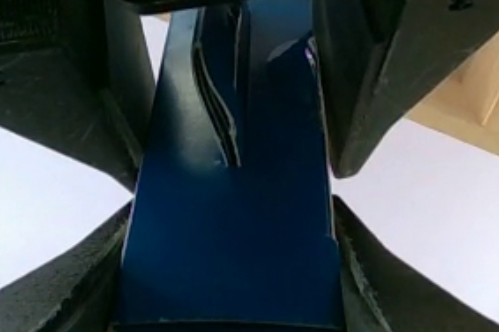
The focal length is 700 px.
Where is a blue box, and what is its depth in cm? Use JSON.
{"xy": [228, 316], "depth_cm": 9.6}
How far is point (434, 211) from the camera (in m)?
0.746
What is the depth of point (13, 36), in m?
0.090
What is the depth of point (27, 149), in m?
0.775
